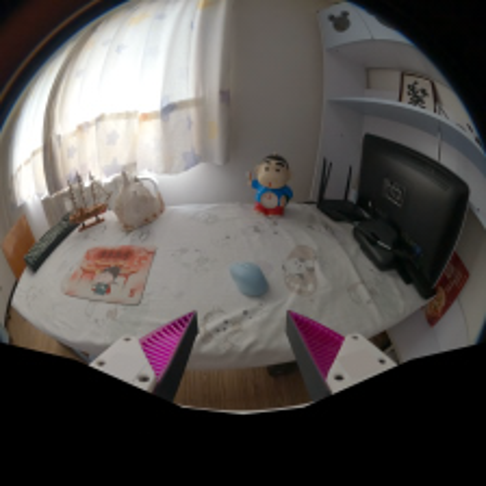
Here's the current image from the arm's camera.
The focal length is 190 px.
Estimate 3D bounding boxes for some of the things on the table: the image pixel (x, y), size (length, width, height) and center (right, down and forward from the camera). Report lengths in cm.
light blue computer mouse: [248, 278], [8.8, 5.3, 3.6], [1.3, 7.7, 41.1] cm

